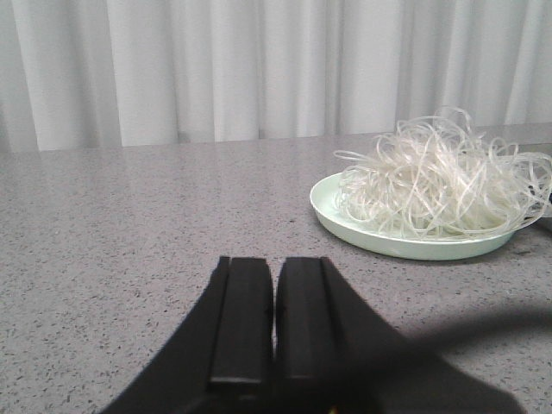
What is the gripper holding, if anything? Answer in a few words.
Nothing
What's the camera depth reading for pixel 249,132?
About 28.5 in.
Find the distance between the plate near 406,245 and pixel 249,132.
My estimate is 17.9 in.
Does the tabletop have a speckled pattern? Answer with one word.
Yes
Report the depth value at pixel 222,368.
2.8 in or so.
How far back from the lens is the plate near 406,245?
I'd estimate 12.4 in.
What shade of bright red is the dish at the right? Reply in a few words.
It's pale green, not red.
